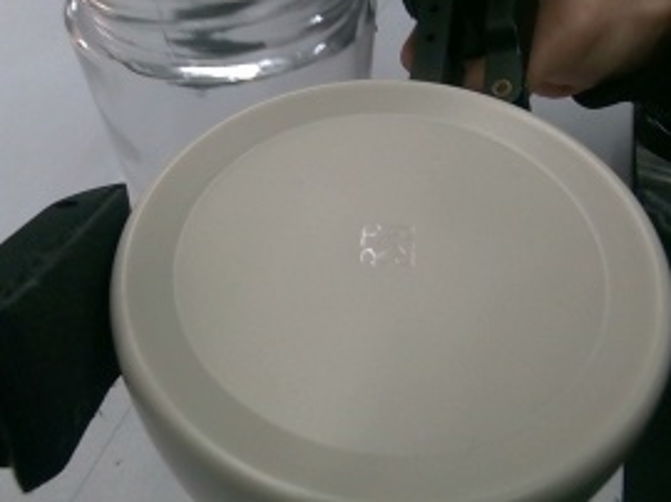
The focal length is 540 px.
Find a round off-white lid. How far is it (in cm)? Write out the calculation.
Pixel: (393, 314)
Opposite edges: (115, 295), (669, 295)
Apparent size = 669 - 115 = 554 px
Real size: about 7.7 cm
Distance = focal length * real size / apparent size = 540 * 7.7 / 554 = 7.5 cm
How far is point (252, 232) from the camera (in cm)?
8.2
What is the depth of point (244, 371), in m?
0.07
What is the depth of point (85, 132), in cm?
33.2
